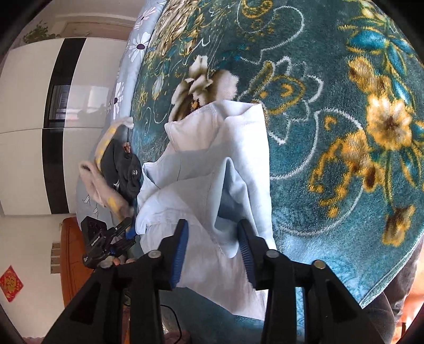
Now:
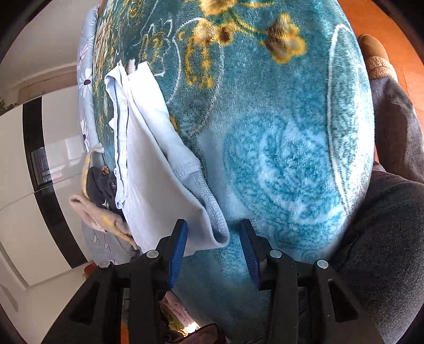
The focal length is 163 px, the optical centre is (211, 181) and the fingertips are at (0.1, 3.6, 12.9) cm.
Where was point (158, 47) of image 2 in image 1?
[289, 101]
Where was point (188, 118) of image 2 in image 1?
[287, 213]
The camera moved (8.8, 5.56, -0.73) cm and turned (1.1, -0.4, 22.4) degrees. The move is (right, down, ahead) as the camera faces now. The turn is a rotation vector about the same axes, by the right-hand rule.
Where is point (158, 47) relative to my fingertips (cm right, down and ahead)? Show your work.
Same point in image 1: (289, 101)
Lens distortion: too large to triangulate
Depth by eye: about 11.7 cm
Right of the camera: about -5.5 cm
Down from the camera: about -13.8 cm
From the fingertips = (right, down, depth) - fingertips = (-5.5, -13.8, 11.7) - (0.1, 3.6, 12.9) = (-5.6, -17.4, -1.2) cm
Between the fingers? no
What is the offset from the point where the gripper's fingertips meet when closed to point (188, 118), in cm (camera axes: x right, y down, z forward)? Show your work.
Same point in image 1: (287, 213)
Lens distortion: too large to triangulate
Depth by eye: about 12.6 cm
Right of the camera: about -1.9 cm
Down from the camera: about -5.2 cm
From the fingertips = (right, down, depth) - fingertips = (-1.9, -5.2, 12.6) - (0.1, 3.6, 12.9) = (-2.0, -8.8, -0.3) cm
Between the fingers? no
